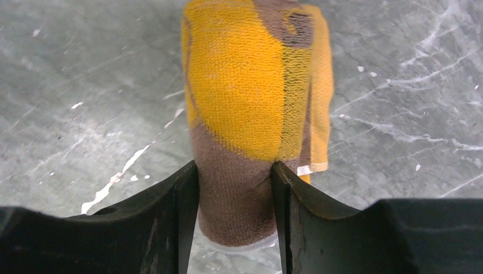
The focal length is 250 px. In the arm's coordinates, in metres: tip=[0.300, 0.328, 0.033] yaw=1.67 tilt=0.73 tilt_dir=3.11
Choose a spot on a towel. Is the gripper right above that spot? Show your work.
Towel: at (257, 61)
Where the gripper would land: (236, 166)
Error right in the image ≈ 0.008 m
Error up in the image ≈ 0.057 m
Image right, in the arm's axes = (cos(yaw), sin(yaw)) = (cos(1.67), sin(1.67)) = (-0.099, 0.995)
Image up, in the arm's axes = (-sin(yaw), cos(yaw)) = (-0.995, -0.099)
Move = error right · image right + error up · image up = 0.008 · (-0.099, 0.995) + 0.057 · (-0.995, -0.099) = (-0.058, 0.002) m
New position = tip + move = (0.300, 0.328) + (-0.058, 0.002) = (0.242, 0.330) m
Distance to move = √((-0.058)² + 0.002²) = 0.058 m
Lined up (within 0.02 m)? 0.058 ≥ 0.02, so no
